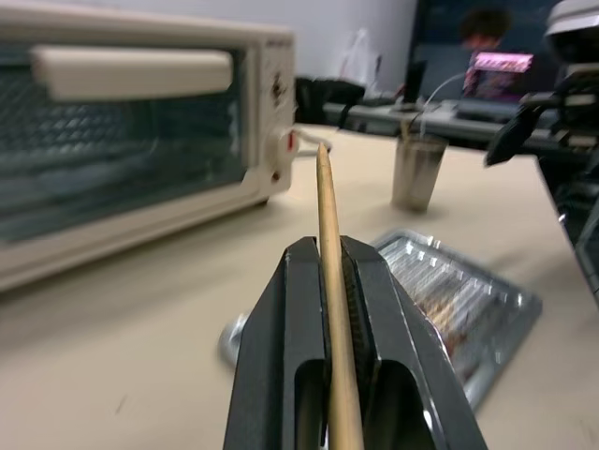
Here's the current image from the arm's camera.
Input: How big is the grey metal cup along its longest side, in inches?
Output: Approximately 3.6 inches.
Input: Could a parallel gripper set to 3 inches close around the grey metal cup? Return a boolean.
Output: true
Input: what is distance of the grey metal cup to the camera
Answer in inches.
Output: I'd say 17.5 inches.
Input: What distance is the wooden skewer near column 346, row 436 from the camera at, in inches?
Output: It's 2.3 inches away.
